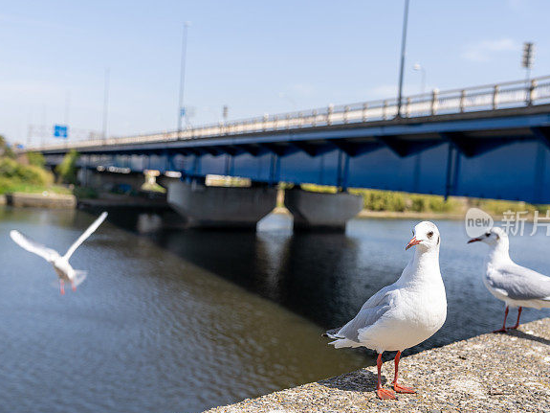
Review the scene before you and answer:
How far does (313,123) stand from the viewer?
1167 inches

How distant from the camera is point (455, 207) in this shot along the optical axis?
72.0 meters

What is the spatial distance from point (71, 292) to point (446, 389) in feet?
56.5

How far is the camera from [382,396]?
612 centimetres

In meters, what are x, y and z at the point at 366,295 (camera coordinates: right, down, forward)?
(3.91, 3.78, 23.16)

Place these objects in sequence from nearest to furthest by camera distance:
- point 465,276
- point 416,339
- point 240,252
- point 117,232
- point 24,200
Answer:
point 416,339
point 465,276
point 240,252
point 117,232
point 24,200

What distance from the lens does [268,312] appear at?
1967 cm

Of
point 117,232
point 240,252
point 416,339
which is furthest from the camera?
point 117,232

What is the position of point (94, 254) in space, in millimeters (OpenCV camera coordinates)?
(-9762, 2596, 30040)

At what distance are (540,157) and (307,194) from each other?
32.9 meters

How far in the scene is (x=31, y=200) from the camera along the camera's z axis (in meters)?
59.3

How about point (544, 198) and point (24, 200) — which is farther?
point (24, 200)

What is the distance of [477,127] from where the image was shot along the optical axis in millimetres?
17842

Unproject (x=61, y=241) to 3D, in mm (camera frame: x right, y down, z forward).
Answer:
(-12541, 2096, 32798)

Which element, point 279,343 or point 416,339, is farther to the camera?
point 279,343

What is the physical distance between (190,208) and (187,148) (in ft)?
18.8

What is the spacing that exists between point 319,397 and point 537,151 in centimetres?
1405

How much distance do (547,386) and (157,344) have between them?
11.1m

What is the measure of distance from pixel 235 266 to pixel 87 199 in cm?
4173

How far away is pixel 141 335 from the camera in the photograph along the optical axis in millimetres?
16155

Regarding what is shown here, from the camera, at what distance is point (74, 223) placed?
45.0 meters

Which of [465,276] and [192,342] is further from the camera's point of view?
[465,276]

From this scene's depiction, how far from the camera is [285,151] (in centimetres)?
3584
